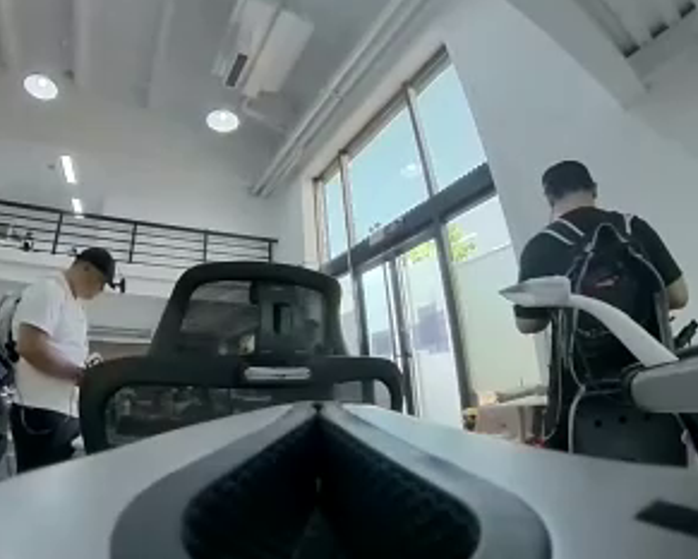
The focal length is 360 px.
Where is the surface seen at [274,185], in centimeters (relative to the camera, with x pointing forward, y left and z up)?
(606.9, 129.7, 163.1)

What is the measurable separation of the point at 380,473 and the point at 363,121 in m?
5.015

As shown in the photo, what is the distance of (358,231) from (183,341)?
4.501 m

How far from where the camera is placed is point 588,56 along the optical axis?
1.544 metres

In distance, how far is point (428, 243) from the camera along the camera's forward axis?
13.022ft

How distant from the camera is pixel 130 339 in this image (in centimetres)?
432.2

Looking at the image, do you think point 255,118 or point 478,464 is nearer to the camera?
point 478,464

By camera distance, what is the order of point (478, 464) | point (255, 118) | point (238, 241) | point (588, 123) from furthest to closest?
point (238, 241) > point (255, 118) > point (588, 123) > point (478, 464)

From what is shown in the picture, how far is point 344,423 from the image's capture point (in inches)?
4.02

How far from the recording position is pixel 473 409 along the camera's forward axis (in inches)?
115.75

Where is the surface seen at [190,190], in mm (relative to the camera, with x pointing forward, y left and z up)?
(5477, 2611, 1432)

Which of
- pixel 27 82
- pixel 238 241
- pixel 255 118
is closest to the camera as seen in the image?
pixel 27 82

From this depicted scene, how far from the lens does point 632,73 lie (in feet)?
5.554

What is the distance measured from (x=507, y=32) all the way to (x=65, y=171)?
5893 millimetres

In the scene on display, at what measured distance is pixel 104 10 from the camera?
10.407 feet

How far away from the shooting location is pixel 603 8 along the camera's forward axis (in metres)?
1.462

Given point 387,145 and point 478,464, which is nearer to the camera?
point 478,464

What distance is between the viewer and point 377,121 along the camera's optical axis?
14.919 feet

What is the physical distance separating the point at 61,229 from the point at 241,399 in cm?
554.7

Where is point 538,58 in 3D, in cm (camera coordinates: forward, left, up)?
(238.9, -154.6, 168.8)

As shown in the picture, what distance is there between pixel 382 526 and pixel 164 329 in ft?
1.717

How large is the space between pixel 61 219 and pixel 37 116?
1665mm

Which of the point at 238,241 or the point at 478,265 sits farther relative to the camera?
the point at 238,241
